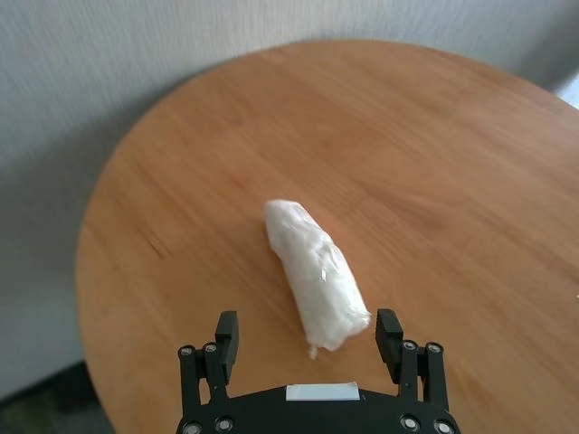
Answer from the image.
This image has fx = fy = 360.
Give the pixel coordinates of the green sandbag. not found
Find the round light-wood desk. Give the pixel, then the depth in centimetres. 452,180, 37.1 centimetres
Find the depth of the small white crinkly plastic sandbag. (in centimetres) 25.7 centimetres
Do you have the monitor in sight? no
